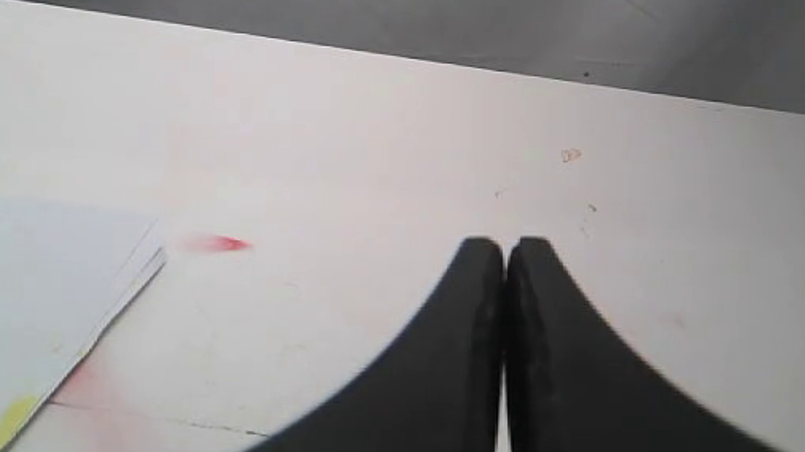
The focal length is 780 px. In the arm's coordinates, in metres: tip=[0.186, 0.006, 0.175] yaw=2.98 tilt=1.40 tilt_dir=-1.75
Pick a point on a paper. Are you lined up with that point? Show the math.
Paper: at (66, 266)
Spot straight below the gripper: below the picture
Gap right in the picture ≈ -0.189 m
Gap up in the picture ≈ 0.219 m
Picture right, in the arm's axes = (cos(yaw), sin(yaw)) = (cos(2.98), sin(2.98)) = (-0.987, 0.161)
Picture up, in the arm's axes = (-sin(yaw), cos(yaw)) = (-0.161, -0.987)
Move = gap right * picture right + gap up * picture up = -0.189 * (-0.987, 0.161) + 0.219 * (-0.161, -0.987) = (0.151, -0.247) m
Target = tip + move = (0.186, 0.006) + (0.151, -0.247) = (0.337, -0.241) m
Length of the move = sqrt(0.151^2 + (-0.247)^2) = 0.289 m
Lined up (within 0.02 m)? 0.289 >= 0.02, so no
